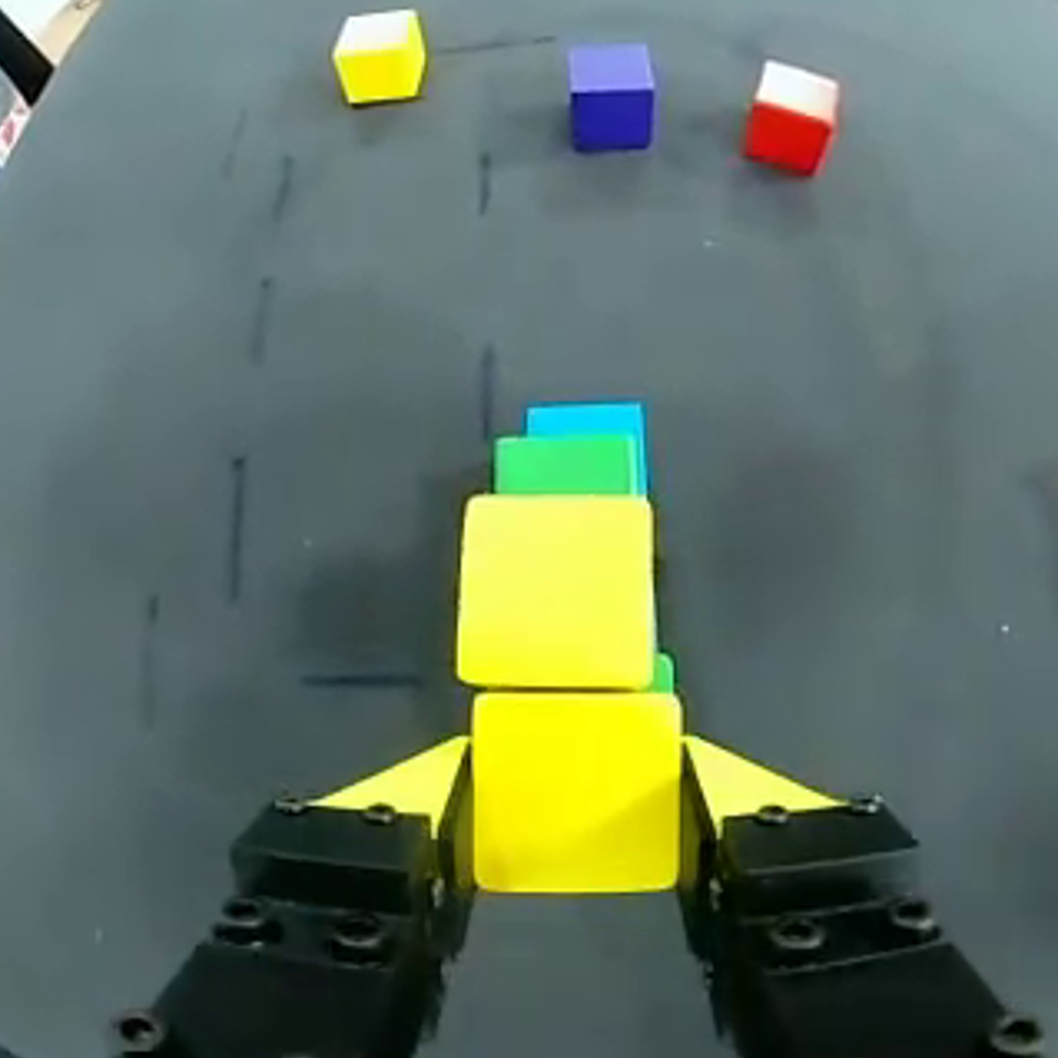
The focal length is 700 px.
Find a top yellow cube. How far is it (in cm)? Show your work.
Location: (558, 592)
Edge pixels: (555, 495), (555, 688)
Span in the image = 688 - 495 = 193 px
Actual span ≈ 3.1 cm
Distance from the camera = focal length × actual span / span in the image = 700 × 3.1 / 193 = 11.2 cm
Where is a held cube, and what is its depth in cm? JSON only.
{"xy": [575, 791], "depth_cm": 9.8}
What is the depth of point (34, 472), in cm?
21.5
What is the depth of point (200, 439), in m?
0.216
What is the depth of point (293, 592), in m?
0.199
